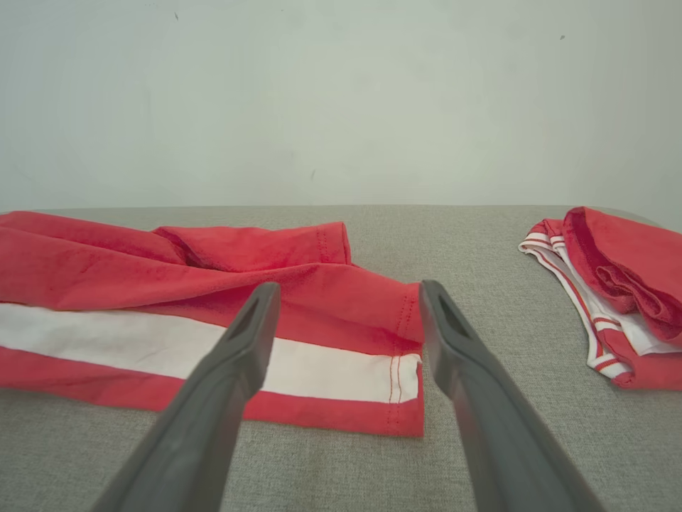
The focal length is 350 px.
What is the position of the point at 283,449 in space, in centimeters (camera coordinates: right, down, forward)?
(-3.0, 10.2, 17.7)

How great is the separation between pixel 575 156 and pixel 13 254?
28.27 inches

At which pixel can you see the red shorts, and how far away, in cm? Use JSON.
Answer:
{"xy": [120, 270], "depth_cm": 23.7}

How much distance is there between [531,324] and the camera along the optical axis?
240 mm

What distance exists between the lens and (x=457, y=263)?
313 millimetres

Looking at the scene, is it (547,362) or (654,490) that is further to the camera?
(547,362)

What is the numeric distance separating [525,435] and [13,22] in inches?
34.84

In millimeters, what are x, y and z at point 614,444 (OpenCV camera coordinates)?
(146, 100, 165)

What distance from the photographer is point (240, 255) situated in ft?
0.849

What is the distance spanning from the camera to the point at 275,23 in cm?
55.2

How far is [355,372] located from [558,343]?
140 mm

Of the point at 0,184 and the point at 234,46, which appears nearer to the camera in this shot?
the point at 234,46

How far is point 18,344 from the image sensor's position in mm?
206

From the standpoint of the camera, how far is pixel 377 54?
1.815ft

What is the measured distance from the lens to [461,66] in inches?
21.45

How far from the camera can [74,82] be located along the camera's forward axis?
624 mm

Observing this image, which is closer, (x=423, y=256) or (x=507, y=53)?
(x=423, y=256)

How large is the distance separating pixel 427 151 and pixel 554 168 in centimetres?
22.3
